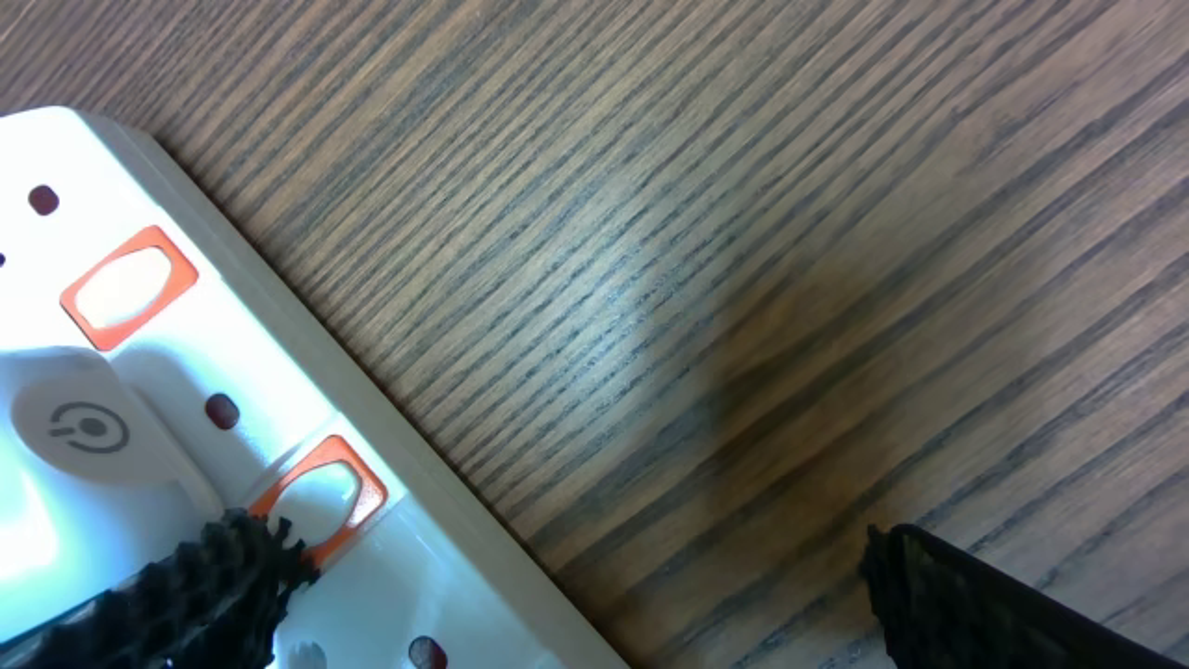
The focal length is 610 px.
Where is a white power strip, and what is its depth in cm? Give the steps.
Pixel: (138, 281)
Opposite edges: (170, 519), (348, 359)
Apparent size = sqrt((348 - 170)^2 + (519 - 359)^2) = 239 px
Actual size ≈ 4.3 cm
Depth = focal length * actual size / apparent size = 610 * 4.3 / 239 = 11.0 cm
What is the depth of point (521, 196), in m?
0.121
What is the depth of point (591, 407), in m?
0.118
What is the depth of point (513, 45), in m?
0.122
